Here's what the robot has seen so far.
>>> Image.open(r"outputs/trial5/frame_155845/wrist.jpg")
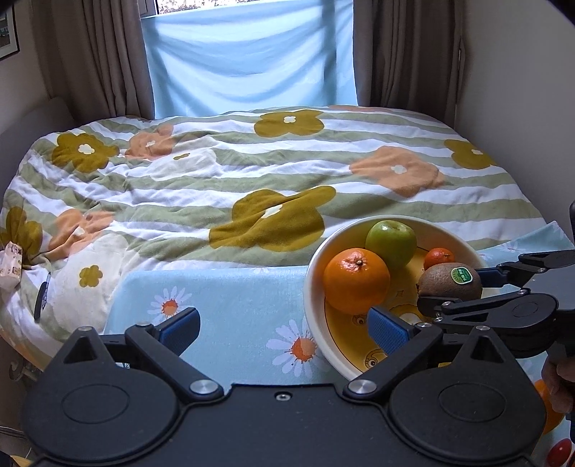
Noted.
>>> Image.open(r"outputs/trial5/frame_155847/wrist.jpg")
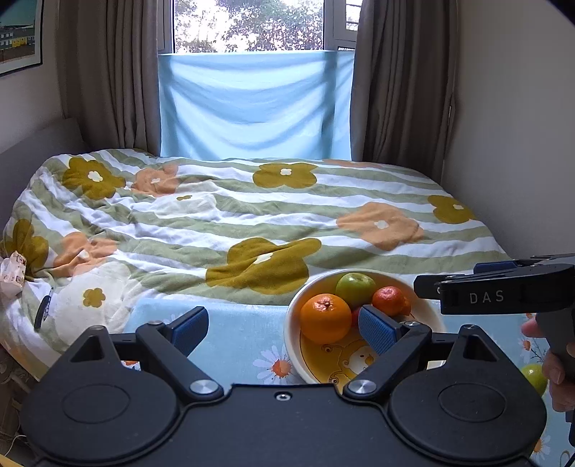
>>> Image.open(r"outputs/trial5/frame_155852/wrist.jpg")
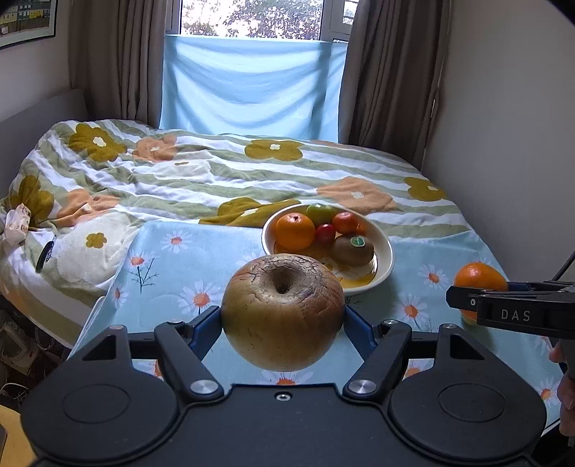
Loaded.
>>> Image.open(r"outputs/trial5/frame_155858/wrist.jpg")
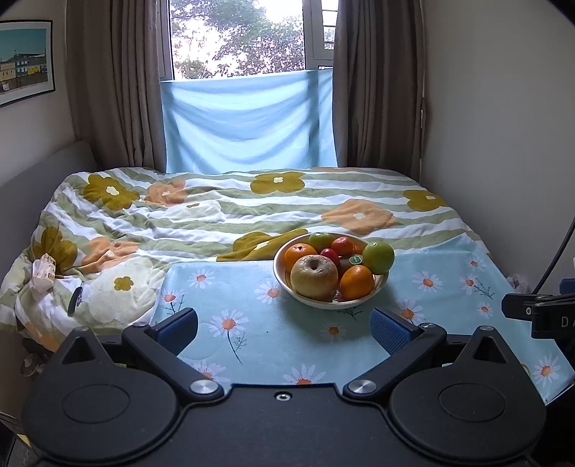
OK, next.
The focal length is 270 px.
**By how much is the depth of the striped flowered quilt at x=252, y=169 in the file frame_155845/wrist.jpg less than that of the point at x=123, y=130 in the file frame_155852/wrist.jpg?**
0.409 meters

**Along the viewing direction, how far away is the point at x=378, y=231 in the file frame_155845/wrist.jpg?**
0.245 meters

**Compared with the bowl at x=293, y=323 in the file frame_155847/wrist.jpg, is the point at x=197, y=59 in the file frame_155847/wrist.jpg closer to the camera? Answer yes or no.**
no

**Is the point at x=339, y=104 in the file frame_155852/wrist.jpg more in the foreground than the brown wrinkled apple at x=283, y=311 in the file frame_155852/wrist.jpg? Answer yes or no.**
no

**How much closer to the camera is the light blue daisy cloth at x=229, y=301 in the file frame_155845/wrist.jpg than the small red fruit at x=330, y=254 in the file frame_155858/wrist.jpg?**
0.184 meters

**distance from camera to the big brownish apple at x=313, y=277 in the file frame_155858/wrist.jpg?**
0.388 meters

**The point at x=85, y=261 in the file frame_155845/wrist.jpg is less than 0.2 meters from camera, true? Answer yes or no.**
no

